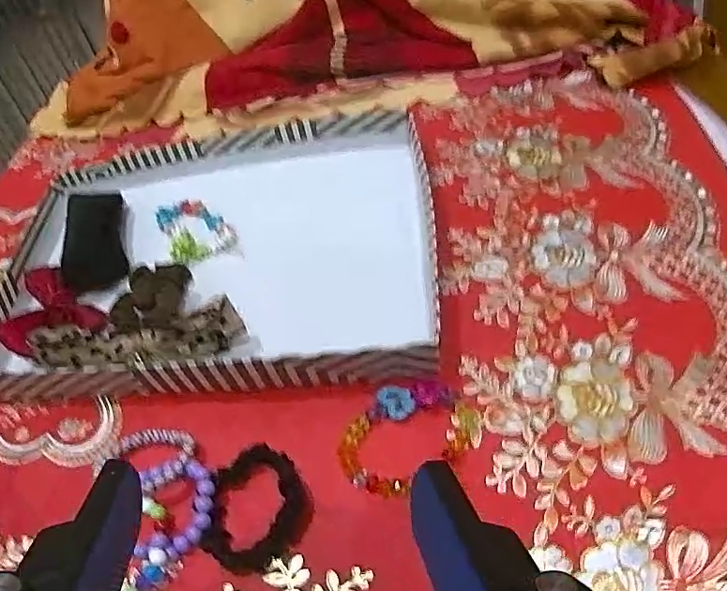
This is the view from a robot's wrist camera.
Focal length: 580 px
[request] Say the depth of the spot at pixel (x=504, y=210). [millimeters] Roughly is fine.
[reply] 412
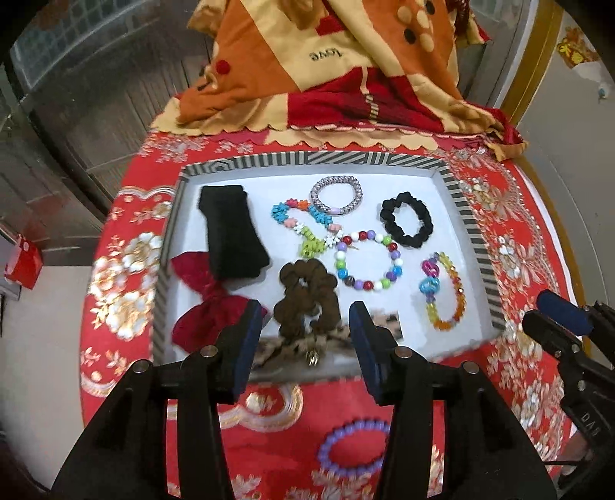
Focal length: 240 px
[request] Say the depth of the striped-rim tray at (x=475, y=238). [millimeters] Roughly is fine.
[reply] 217
